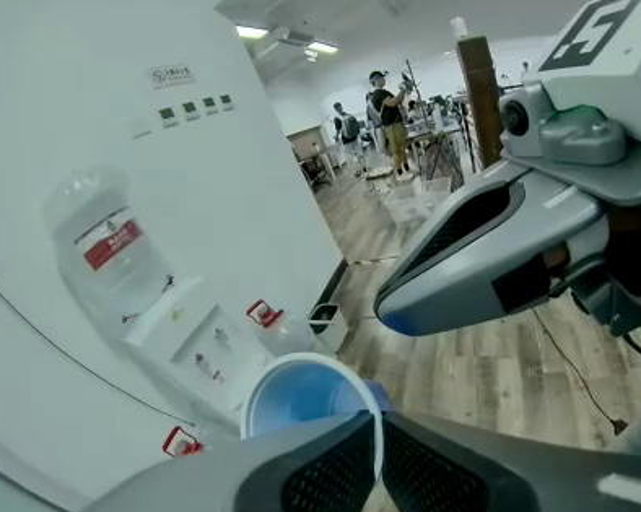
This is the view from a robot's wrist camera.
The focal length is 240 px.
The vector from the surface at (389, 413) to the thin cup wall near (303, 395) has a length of 5.4 centimetres.
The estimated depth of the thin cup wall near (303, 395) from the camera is 12.6 centimetres.
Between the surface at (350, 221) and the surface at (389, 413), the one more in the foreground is the surface at (389, 413).
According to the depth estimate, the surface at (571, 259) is 5.8 centimetres from the camera.
